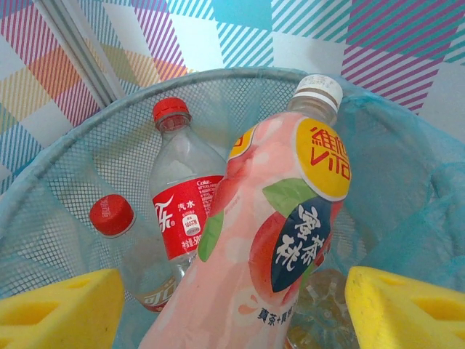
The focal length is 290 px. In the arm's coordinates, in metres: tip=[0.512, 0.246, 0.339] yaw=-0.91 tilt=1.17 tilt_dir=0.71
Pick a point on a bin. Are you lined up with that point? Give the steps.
Bin: pixel (66, 182)
Where the gripper would land if lowered vertically: (239, 302)
Gap right in the image ≈ -0.129 m
Gap up in the image ≈ 0.098 m
Image right, in the arm's axes = (cos(yaw), sin(yaw)) = (cos(-0.91), sin(-0.91)) = (0.614, -0.790)
Image up, in the arm's axes = (-sin(yaw), cos(yaw)) = (0.790, 0.614)
Move = gap right × image right + gap up × image up = -0.129 × (0.614, -0.790) + 0.098 × (0.790, 0.614) = (-0.002, 0.162) m
Target = tip + move = (0.512, 0.246) + (-0.002, 0.162) = (0.510, 0.408) m
Distance to move = √((-0.002)² + 0.162²) = 0.162 m
Lined up (within 0.02 m)? 0.162 ≥ 0.02, so no
